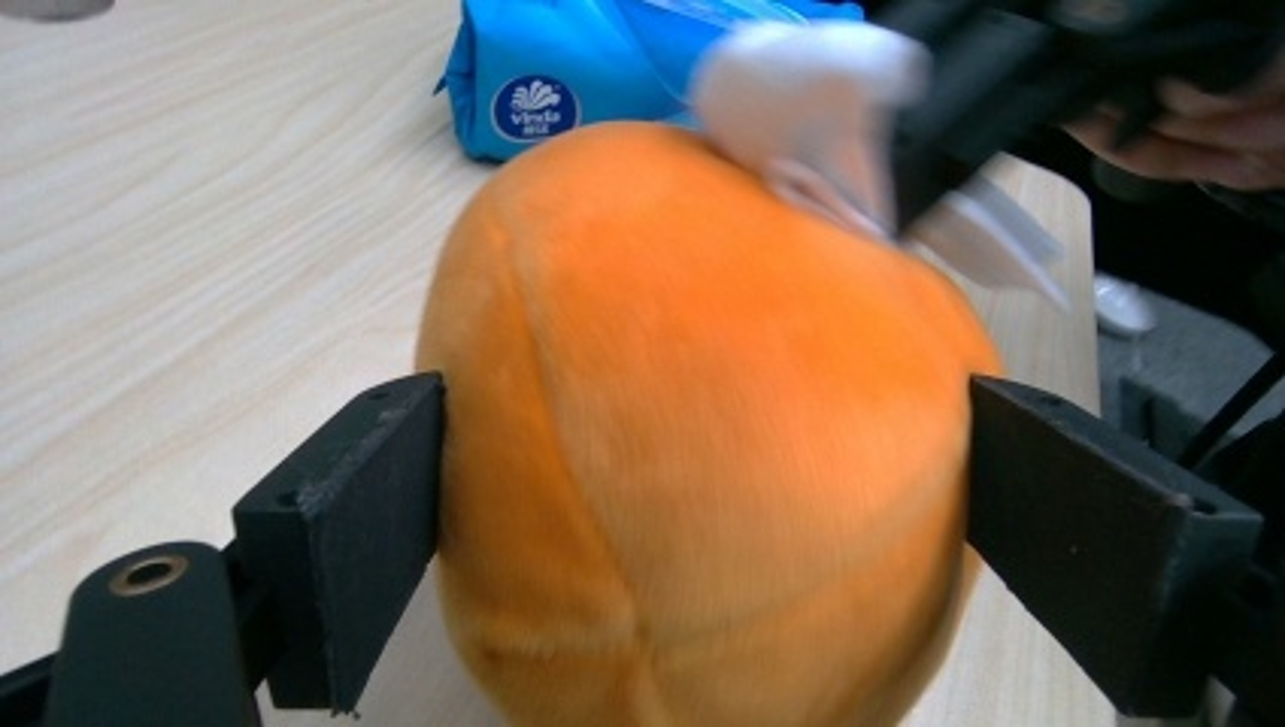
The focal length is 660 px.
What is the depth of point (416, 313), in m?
0.231
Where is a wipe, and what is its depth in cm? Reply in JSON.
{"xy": [804, 89], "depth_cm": 9.0}
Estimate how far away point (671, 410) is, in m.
0.085
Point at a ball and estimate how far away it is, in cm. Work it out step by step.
Position in the image: (698, 440)
Edges: (447, 424), (968, 424)
Size in the image = 968 - 447 = 521 px
Physical size ≈ 6.9 cm
Depth = focal length · physical size / size in the image = 660 · 6.9 / 521 = 8.7 cm
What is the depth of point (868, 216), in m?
0.104
